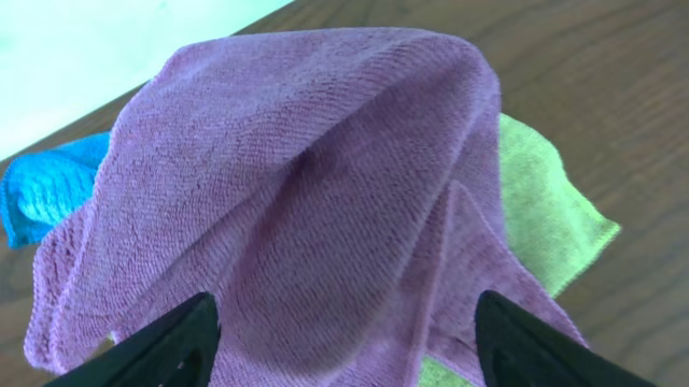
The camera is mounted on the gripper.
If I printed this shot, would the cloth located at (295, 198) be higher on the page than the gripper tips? Yes.
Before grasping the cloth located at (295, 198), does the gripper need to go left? Yes.
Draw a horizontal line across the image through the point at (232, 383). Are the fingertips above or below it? Above.
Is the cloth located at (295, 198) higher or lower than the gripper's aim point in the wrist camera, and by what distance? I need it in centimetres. 1.6 up
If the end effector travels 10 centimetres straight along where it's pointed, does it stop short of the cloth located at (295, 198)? No.
